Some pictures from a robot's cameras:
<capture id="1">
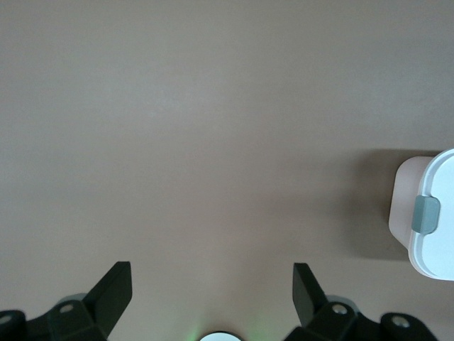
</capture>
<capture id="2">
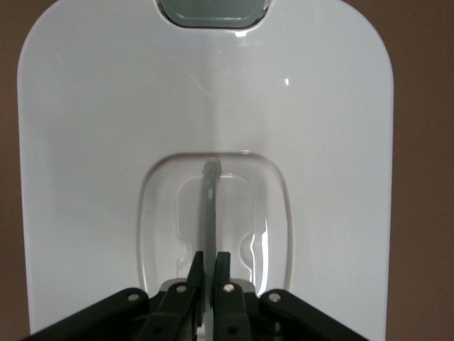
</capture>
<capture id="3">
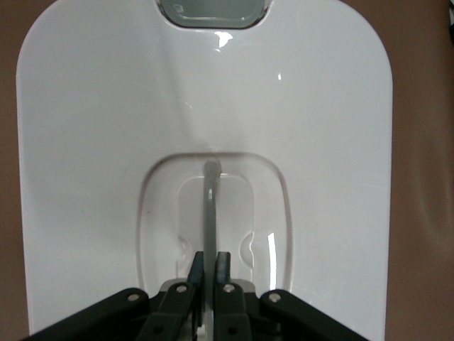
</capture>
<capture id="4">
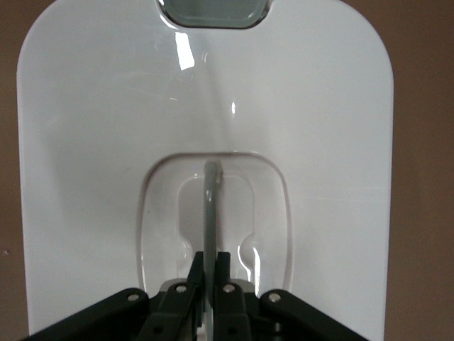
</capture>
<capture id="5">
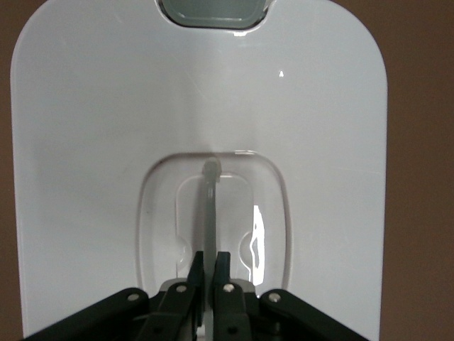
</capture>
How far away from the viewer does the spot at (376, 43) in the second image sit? The depth is 18.3 cm.
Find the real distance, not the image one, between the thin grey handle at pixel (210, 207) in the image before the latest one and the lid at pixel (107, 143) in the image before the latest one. About 7.0 cm apart.
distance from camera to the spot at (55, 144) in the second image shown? About 17.8 cm.
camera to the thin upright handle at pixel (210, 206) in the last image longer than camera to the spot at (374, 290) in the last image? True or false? false
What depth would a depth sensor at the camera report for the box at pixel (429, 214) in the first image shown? The depth is 46.3 cm.
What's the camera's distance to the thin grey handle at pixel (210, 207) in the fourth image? Somewhere near 15.5 cm.
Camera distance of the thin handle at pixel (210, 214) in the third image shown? About 15.4 cm from the camera.
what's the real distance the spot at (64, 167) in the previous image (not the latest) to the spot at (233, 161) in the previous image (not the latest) My estimate is 9.7 cm.
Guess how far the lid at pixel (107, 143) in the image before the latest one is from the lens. About 15.8 cm from the camera.
